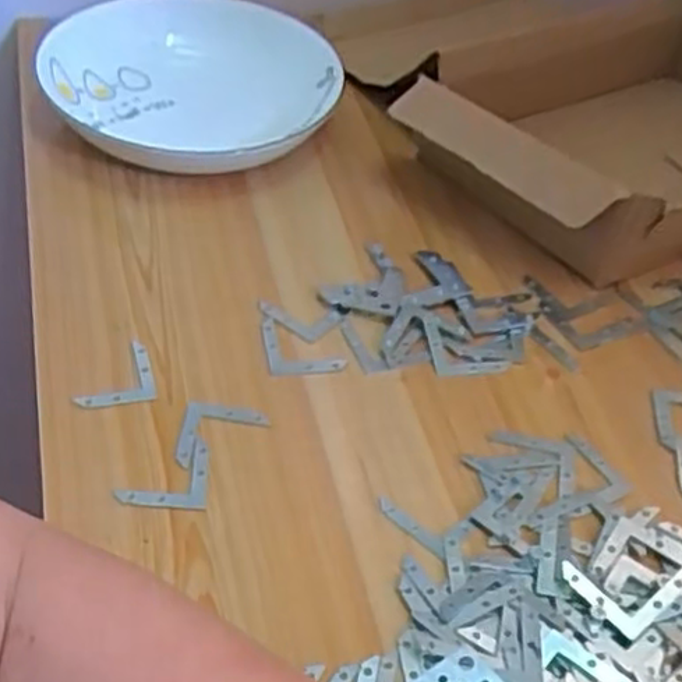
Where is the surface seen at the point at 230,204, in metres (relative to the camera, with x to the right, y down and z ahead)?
(-0.072, -0.084, 0.590)

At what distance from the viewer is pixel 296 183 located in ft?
2.032

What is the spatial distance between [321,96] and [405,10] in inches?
9.00

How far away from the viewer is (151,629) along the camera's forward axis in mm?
273

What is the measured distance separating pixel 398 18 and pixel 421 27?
2.3cm

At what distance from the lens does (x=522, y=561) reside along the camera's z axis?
1.326ft

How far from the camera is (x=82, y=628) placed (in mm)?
270

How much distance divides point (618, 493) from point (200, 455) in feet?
0.679

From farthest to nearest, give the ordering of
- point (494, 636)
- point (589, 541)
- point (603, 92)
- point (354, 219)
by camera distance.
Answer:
1. point (603, 92)
2. point (354, 219)
3. point (589, 541)
4. point (494, 636)

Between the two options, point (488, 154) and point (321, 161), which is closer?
point (488, 154)

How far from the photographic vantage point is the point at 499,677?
0.350 meters

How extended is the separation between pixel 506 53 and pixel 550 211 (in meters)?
0.189

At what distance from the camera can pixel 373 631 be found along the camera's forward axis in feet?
1.188

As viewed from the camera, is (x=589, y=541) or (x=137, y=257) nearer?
(x=589, y=541)

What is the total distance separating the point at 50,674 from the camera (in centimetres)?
26.8

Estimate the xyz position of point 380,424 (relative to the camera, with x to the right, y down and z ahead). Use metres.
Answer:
(0.019, 0.044, 0.456)

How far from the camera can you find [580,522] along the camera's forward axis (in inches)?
16.94

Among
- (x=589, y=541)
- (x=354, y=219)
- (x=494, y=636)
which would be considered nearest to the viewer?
(x=494, y=636)

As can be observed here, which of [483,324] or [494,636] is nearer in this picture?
[494,636]

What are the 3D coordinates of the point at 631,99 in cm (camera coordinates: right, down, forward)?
(22.2, -17.9, 76.7)

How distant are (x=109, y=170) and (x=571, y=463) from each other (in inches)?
13.26

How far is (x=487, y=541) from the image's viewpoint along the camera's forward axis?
0.412 metres

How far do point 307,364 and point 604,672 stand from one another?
0.721ft
